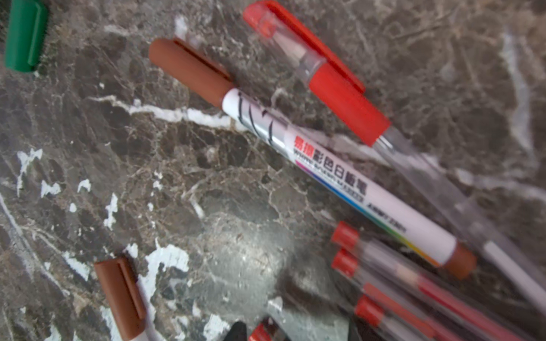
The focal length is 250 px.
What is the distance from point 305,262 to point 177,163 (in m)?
0.07

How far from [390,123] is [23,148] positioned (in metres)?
0.22

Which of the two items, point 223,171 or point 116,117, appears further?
point 116,117

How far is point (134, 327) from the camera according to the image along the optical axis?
140 millimetres

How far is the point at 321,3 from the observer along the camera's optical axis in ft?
0.29

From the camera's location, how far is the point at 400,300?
84mm

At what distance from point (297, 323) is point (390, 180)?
69 mm

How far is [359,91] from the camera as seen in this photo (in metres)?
0.08

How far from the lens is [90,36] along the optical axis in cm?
14.2

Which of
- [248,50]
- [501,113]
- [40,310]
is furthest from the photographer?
[40,310]

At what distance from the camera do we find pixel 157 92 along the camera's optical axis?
127mm

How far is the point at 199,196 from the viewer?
0.12 meters

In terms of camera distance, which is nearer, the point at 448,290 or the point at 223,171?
the point at 448,290

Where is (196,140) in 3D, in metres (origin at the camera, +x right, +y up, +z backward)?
(-0.034, 0.013, -0.120)

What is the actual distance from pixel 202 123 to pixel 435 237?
0.331ft

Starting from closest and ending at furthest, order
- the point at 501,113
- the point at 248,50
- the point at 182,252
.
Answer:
the point at 501,113 → the point at 248,50 → the point at 182,252

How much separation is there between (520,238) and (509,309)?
2.3 centimetres

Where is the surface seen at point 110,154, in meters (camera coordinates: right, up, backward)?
(-0.087, 0.008, -0.145)

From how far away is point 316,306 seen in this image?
103 millimetres

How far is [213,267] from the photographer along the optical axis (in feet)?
0.41

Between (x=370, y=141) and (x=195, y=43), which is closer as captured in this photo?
(x=370, y=141)

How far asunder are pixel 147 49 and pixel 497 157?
149 mm

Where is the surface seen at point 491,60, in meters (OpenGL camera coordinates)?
(0.067, 0.031, -0.070)
